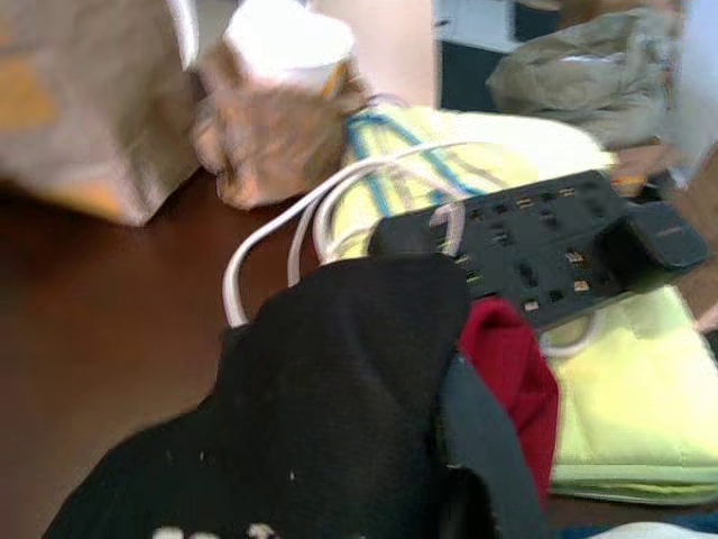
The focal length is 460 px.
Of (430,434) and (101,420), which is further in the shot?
(101,420)

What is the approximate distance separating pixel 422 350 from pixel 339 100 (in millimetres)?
333

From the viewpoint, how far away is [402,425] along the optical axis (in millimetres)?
69

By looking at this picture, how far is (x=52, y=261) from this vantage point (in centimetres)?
32.3

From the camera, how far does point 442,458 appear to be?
0.215 ft

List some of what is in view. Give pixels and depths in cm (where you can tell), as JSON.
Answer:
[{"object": "black power strip", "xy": [537, 257], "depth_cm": 24.8}, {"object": "yellow-green towel", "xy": [610, 414], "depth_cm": 24.3}, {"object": "white cable", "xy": [296, 249]}]

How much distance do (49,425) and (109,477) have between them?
20.3 centimetres

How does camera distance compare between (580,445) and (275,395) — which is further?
(580,445)

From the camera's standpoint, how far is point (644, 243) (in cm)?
24.4

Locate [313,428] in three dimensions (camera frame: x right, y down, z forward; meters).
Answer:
(-0.007, 0.027, 0.073)

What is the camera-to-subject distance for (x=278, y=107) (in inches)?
13.38

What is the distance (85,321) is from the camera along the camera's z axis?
29.1 cm

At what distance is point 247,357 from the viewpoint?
0.320 feet

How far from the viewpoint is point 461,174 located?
369 mm

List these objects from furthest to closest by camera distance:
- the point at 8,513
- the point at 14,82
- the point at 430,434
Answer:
1. the point at 14,82
2. the point at 8,513
3. the point at 430,434

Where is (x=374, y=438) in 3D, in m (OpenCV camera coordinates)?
(0.002, 0.027, 0.068)

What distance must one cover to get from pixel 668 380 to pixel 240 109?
1.102ft

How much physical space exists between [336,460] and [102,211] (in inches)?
13.81
